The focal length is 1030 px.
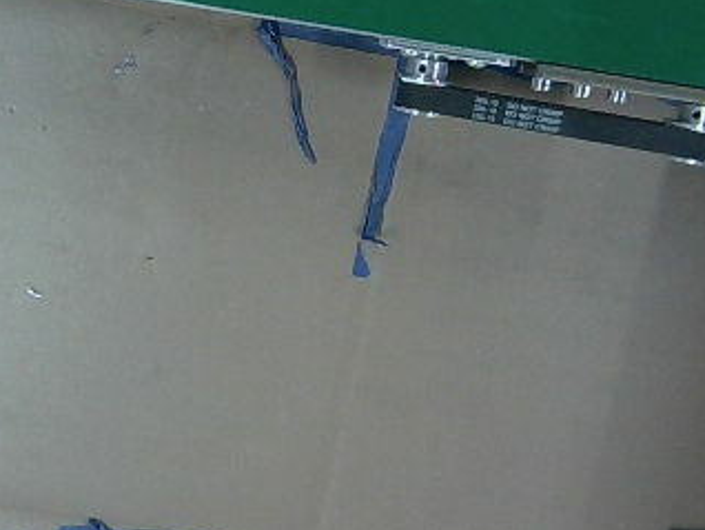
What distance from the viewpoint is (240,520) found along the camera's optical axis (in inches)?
18.86

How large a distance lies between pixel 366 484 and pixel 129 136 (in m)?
0.19

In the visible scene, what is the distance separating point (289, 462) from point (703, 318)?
196mm

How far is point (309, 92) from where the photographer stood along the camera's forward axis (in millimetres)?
436

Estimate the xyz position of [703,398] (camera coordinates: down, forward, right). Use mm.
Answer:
(59, 485, 157)

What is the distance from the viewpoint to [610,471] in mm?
489

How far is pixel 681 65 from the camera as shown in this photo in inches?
14.71

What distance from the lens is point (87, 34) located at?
1.382 feet

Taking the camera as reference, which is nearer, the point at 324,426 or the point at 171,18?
the point at 171,18

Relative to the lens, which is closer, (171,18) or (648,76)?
(648,76)

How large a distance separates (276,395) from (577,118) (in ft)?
0.60

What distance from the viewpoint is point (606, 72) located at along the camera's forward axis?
37.2 cm

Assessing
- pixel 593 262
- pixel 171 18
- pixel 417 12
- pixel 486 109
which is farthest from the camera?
pixel 593 262

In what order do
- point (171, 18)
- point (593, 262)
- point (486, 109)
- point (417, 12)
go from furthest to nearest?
point (593, 262) → point (171, 18) → point (486, 109) → point (417, 12)

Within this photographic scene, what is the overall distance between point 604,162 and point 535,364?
9.5cm

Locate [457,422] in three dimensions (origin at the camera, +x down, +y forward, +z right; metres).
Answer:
(0.070, 0.477, 0.047)

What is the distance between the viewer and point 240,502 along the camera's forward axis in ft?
1.56

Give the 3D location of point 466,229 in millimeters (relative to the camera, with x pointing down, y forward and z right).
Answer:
(-16, 456, 50)

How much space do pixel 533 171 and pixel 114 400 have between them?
0.691 feet

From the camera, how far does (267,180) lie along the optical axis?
0.44m

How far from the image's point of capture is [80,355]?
45.4 cm

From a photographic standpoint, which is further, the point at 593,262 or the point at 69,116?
the point at 593,262

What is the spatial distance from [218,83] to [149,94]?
30mm
